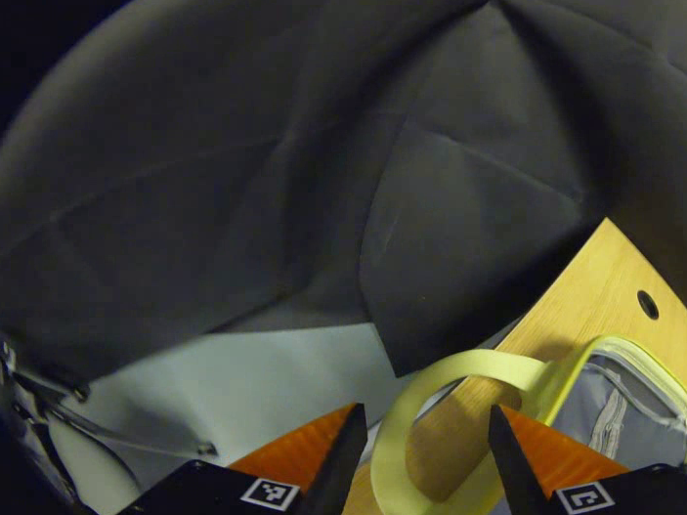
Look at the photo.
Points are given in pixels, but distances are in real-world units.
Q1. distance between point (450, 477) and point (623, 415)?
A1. around 21.1 cm

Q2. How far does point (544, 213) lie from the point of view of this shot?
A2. around 50.9 cm

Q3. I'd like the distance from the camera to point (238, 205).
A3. around 57.1 cm

